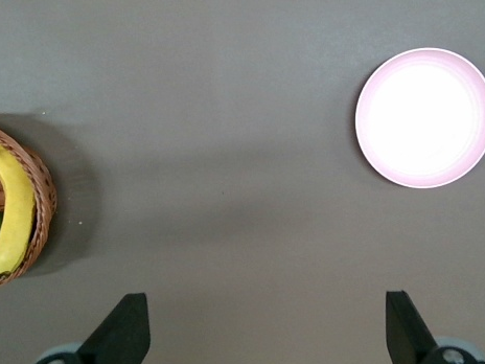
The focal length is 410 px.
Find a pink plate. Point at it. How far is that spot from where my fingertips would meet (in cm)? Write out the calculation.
Where the fingertips would meet: at (267, 299), depth ≈ 16.4 cm
Pink plate: at (425, 117), depth ≈ 58.7 cm
Ahead = object depth − fingertip depth = 58.7 − 16.4 = 42.3 cm
Right of the fingertips ≈ 20.2 cm
Down from the fingertips ≈ -11.0 cm
Total distance = √(ahead² + right² + down²) = √(42.3² + 20.2² + (-11.0)²) = 48.1 cm
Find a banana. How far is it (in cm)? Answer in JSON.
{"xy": [15, 203], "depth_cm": 53.5}
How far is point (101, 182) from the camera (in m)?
0.604
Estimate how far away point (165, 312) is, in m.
0.629
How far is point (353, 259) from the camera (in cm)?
61.9
